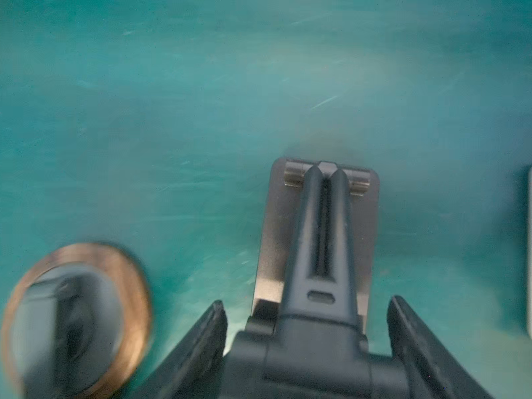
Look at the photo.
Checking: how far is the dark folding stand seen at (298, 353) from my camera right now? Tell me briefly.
Maybe 62 mm.

